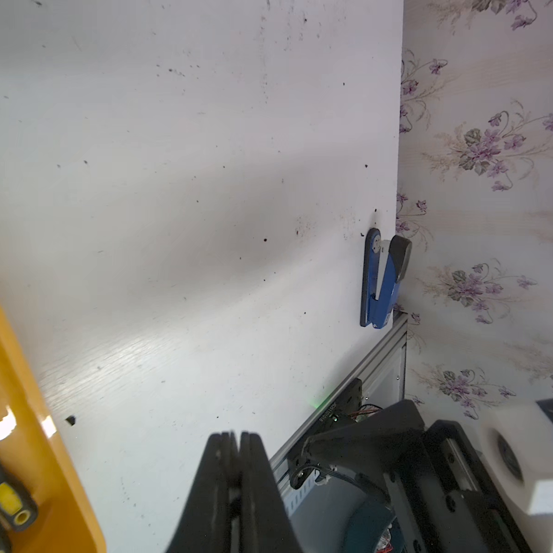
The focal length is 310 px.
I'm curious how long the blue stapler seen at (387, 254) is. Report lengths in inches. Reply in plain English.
It comes to about 5.5 inches.
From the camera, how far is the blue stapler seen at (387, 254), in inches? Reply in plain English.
Roughly 19.4 inches.
